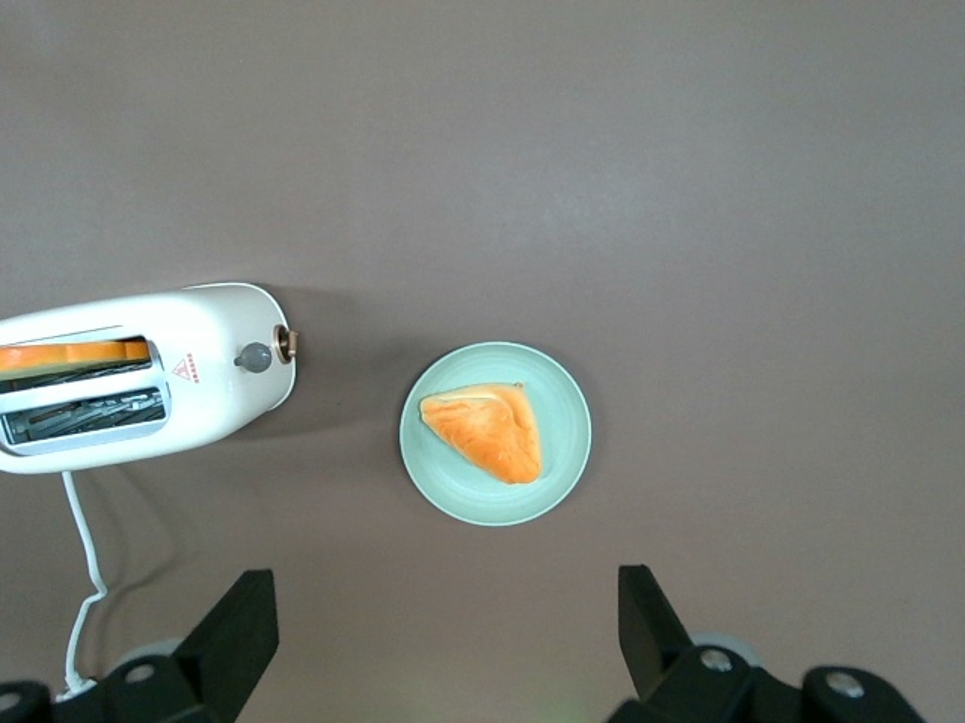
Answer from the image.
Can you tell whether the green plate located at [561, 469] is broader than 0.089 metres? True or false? true
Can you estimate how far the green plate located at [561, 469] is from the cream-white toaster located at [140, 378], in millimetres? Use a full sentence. The green plate located at [561, 469] lies at a distance from the cream-white toaster located at [140, 378] of about 405 millimetres.
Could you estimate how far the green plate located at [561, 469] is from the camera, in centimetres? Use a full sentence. The green plate located at [561, 469] sits 62.6 centimetres from the camera.
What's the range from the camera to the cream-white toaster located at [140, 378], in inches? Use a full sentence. From the lens, the cream-white toaster located at [140, 378] is about 17.9 inches away.
